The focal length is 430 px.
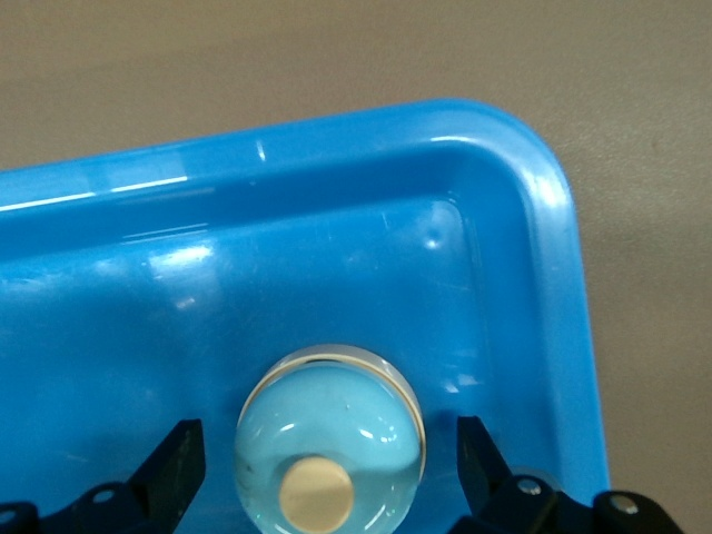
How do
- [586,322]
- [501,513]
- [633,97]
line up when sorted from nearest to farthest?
[501,513], [586,322], [633,97]

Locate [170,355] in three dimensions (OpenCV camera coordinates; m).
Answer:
(-0.069, 0.032, 0.157)

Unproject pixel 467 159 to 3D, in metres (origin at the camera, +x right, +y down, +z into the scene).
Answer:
(0.032, -0.032, 0.125)

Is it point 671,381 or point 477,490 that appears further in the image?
point 671,381

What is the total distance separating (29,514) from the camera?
3.82 inches

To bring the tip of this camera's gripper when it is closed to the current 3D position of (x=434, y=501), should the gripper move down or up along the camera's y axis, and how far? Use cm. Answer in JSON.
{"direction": "down", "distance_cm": 2.4}

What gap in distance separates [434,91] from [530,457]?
0.127 m

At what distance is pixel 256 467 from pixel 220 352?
48 mm

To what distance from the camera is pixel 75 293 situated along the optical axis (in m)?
0.157

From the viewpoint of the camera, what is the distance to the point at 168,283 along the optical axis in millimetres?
156

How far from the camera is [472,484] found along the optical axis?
0.420 feet

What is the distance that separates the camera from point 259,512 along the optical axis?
121mm

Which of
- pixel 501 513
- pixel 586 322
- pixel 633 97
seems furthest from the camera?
pixel 633 97

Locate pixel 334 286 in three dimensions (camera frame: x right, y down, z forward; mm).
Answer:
(-9, 6, 153)

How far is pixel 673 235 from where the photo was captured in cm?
14.8

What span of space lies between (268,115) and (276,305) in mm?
68

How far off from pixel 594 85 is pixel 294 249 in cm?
11.9

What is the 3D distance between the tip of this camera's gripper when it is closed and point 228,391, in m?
0.040

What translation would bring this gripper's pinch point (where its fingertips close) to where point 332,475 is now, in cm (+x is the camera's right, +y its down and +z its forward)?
(0.4, -0.6, -5.2)

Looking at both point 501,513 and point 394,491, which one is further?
point 394,491

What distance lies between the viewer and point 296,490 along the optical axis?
0.112m

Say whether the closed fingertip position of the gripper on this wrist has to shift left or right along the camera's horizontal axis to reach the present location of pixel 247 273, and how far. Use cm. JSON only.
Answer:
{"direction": "left", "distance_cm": 2.9}

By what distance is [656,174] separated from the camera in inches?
5.81

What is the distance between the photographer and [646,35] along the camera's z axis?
146 mm

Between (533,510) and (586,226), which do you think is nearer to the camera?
(533,510)

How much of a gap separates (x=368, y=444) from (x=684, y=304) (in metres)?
0.120
